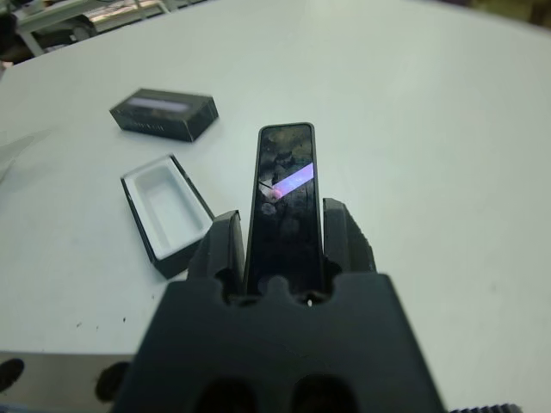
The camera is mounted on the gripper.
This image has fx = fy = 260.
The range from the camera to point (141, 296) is 0.17m.
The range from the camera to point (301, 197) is 0.10m.
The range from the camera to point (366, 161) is 0.23m.
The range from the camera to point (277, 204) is 0.10m.
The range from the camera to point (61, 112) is 0.36m.
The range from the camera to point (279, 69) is 0.36m.
